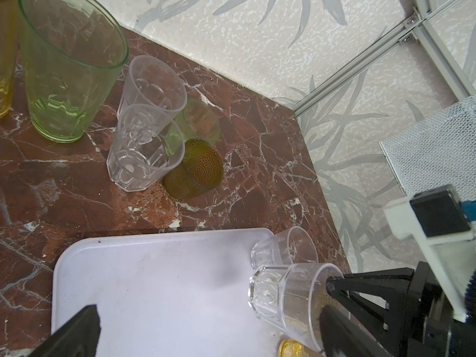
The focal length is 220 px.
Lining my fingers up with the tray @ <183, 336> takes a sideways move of 35 mm to the left.
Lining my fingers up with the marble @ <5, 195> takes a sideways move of 214 mm to the left.
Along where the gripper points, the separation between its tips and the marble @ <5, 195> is 147 mm.
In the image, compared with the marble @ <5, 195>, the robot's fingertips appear lower.
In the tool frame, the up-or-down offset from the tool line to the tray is 198 mm down.
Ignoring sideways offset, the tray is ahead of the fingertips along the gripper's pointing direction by 118 mm.
